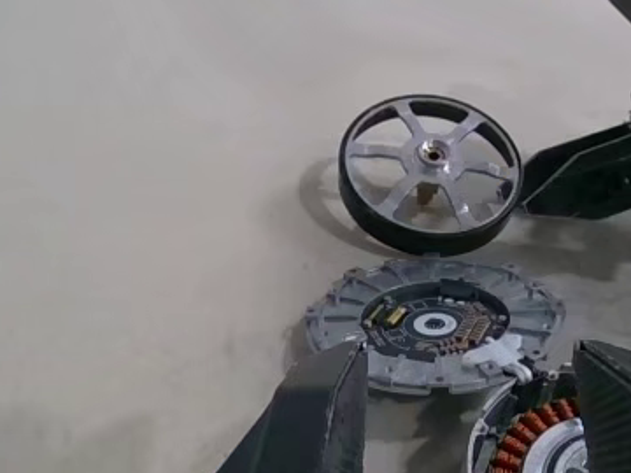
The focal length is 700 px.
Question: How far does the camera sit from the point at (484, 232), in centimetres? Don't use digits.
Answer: Twenty-seven centimetres.

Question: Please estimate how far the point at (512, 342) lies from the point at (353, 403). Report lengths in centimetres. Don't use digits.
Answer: Fifteen centimetres.

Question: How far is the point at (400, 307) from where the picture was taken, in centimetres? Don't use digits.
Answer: Twenty-four centimetres.

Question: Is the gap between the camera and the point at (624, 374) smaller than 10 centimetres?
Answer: Yep.

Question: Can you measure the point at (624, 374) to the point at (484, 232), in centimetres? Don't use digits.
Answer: Nineteen centimetres.

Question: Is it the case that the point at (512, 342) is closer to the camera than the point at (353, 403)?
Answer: Nope.

